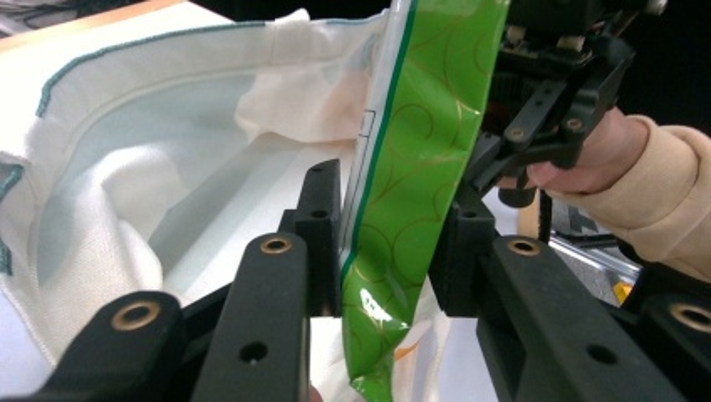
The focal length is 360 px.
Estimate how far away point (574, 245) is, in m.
1.196
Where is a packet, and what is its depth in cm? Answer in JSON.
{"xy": [428, 96], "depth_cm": 8.3}
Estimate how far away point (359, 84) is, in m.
0.299
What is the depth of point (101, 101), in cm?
17.3
